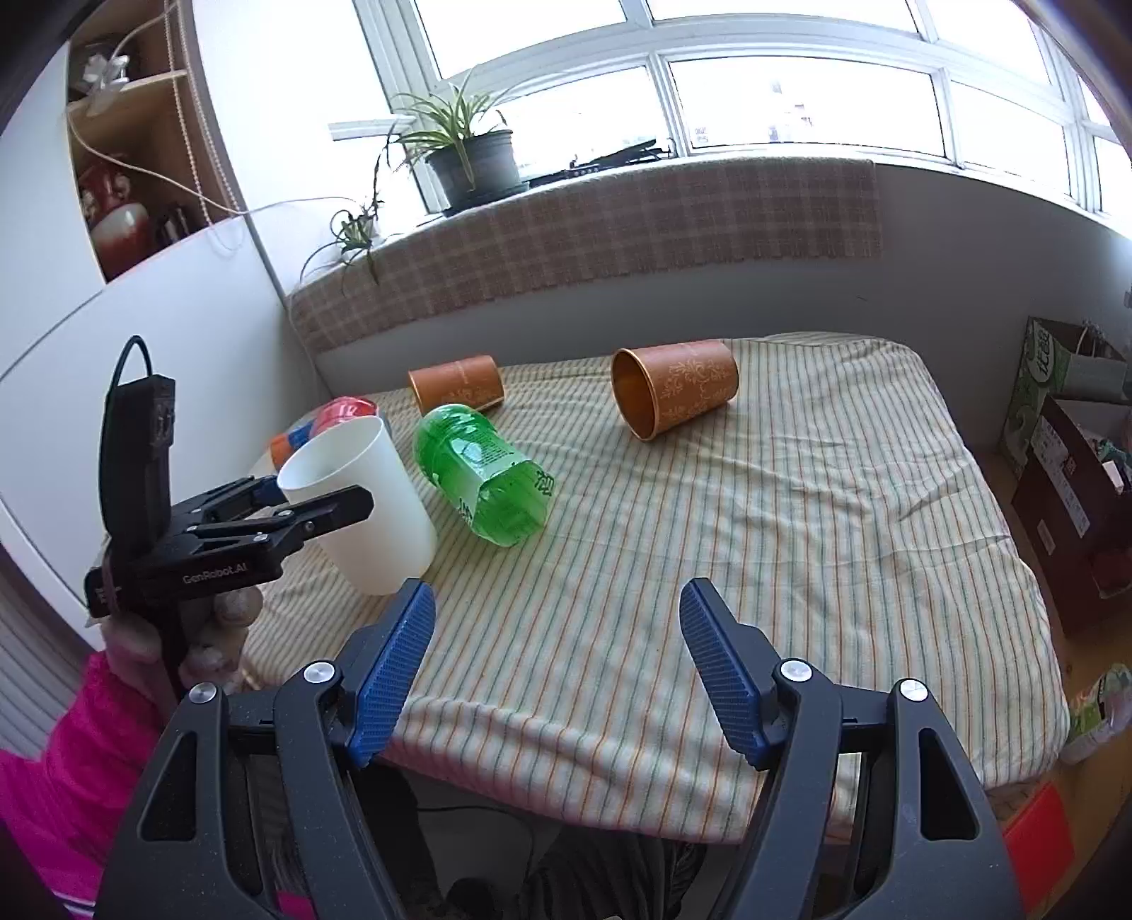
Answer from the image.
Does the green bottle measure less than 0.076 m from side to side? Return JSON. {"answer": true}
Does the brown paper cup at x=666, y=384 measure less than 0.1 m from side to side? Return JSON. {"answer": true}
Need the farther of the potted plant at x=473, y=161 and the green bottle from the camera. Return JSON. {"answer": "potted plant"}
